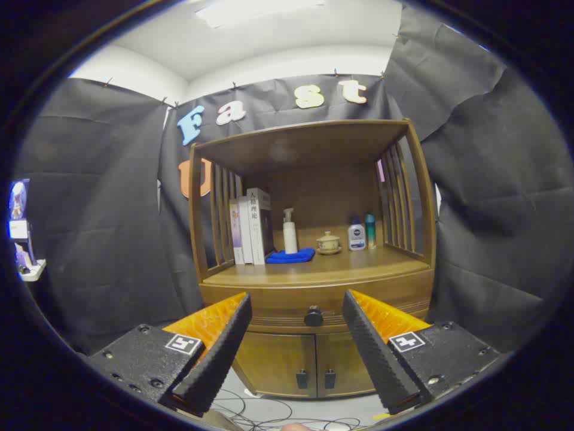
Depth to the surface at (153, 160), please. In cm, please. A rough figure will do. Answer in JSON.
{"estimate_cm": 105}

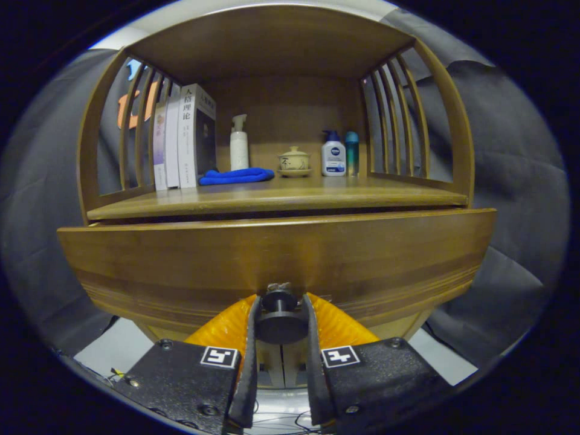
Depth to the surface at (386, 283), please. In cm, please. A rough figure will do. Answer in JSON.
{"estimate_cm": 17}

